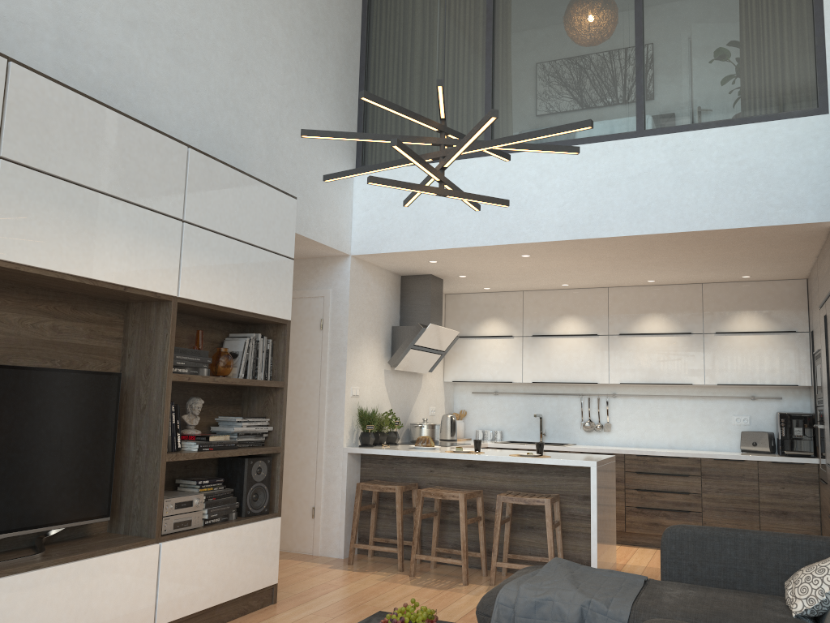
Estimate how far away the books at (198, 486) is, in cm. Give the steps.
Edges: (178, 488), (224, 485)
True span ≈ 25.7 cm
Span in the image = √((224 − 178)² + (488 − 485)²) = 46 px
Focal length ≈ 720 px
Depth = focal length × true span / span in the image = 720 × 25.7 / 46 = 402.3 cm
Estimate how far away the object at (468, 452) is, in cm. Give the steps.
Edges: (445, 452), (485, 452)
True span ≈ 30.5 cm
Span in the image = 485 − 445 = 40 px
Depth = focal length × true span / span in the image = 720 × 30.5 / 40 = 549.0 cm
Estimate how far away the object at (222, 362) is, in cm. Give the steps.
Edges: (221, 347), (221, 376)
True span ≈ 16.6 cm
Span in the image = 376 − 347 = 29 px
Depth = focal length × true span / span in the image = 720 × 16.6 / 29 = 412.1 cm
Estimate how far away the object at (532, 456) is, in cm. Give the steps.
Edges: (510, 454), (550, 456)
True span ≈ 29.6 cm
Span in the image = √((550 − 510)² + (456 − 454)²) = 40 px
Depth = focal length × true span / span in the image = 720 × 29.6 / 40 = 532.8 cm
